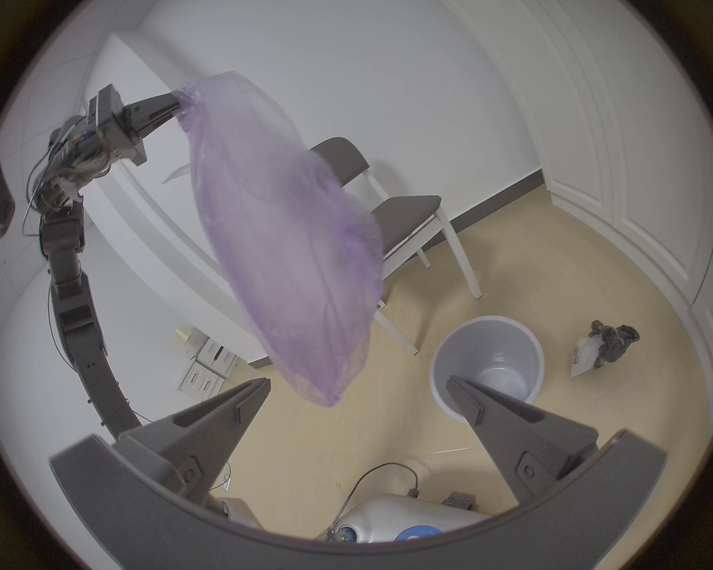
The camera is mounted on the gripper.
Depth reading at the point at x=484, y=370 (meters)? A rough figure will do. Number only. 0.48
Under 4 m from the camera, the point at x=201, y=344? Yep.
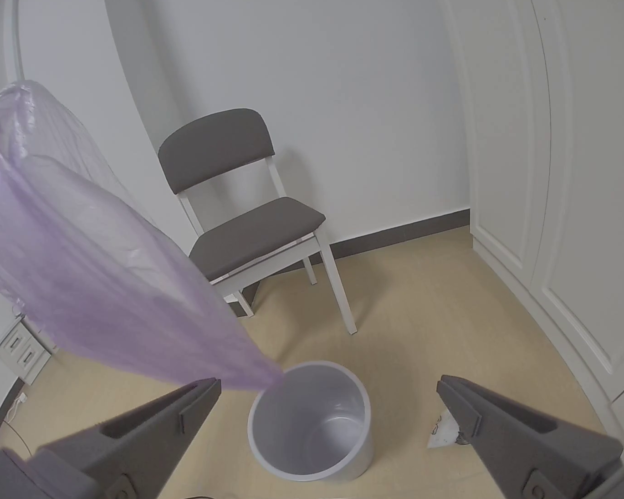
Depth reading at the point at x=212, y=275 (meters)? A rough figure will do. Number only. 0.51
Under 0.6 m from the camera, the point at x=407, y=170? Nope.
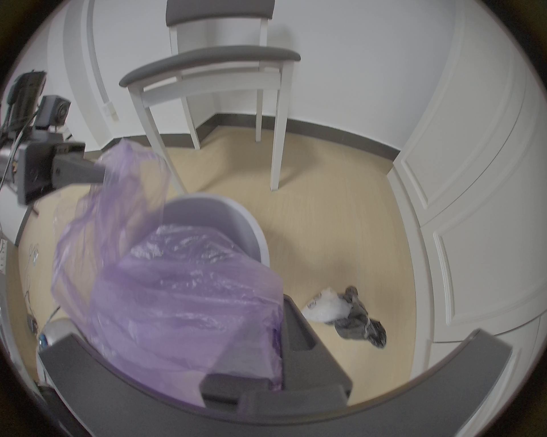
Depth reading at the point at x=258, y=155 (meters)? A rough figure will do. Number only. 0.68
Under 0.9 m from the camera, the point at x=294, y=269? Yep.
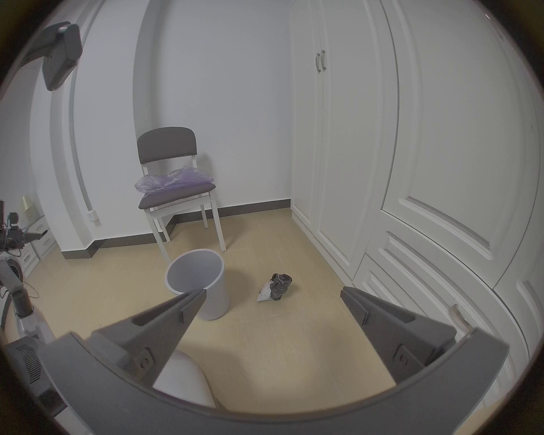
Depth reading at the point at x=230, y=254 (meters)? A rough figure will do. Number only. 0.90
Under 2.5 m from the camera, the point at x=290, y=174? Yep.
